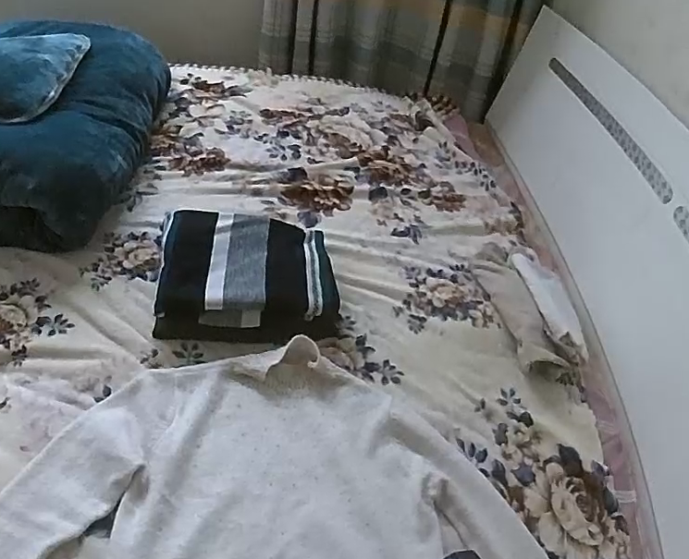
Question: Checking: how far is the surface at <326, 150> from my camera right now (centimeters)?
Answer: 155.0 cm

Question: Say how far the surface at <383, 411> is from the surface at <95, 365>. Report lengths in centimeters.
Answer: 53.0 cm

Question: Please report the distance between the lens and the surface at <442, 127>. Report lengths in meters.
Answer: 1.819 m

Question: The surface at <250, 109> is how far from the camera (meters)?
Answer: 1.638 m

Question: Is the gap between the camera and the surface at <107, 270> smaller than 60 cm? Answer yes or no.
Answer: No

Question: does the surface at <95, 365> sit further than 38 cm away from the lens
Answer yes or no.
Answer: Yes

